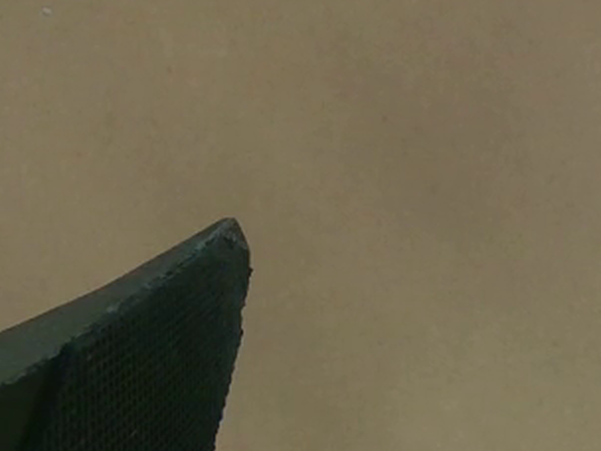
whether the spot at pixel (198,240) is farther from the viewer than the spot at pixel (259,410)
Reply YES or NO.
NO.
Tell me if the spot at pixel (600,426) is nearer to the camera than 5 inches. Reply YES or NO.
NO.
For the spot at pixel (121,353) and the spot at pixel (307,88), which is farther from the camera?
The spot at pixel (307,88).
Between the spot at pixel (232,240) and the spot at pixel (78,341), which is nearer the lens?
The spot at pixel (78,341).
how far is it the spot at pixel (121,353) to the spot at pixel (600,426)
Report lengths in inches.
Approx. 9.9 inches.
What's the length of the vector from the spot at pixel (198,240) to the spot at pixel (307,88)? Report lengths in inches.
Approx. 7.5 inches.
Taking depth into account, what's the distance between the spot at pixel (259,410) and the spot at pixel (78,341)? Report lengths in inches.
Approx. 9.0 inches.
